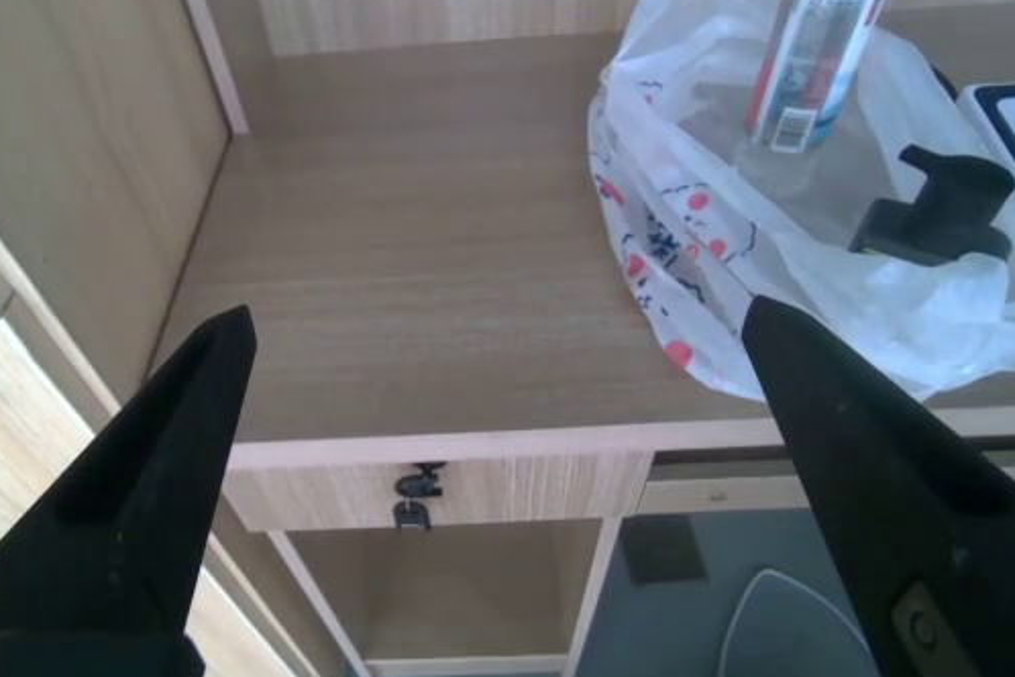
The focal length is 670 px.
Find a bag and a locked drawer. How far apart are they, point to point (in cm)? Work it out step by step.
Bag: at (730, 217), depth ≈ 35.2 cm
Locked drawer: at (545, 486), depth ≈ 44.4 cm
Offset across the image ≈ 18.1 cm
Depth offset = 44.4 - 35.2 = 9.2 cm
Total distance = √(offset across the image² + depth offset²) = √(18.1² + 9.2²) = 20.3 cm
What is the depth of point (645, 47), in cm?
45.6
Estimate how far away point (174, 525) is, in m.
0.093
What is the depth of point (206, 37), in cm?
49.9
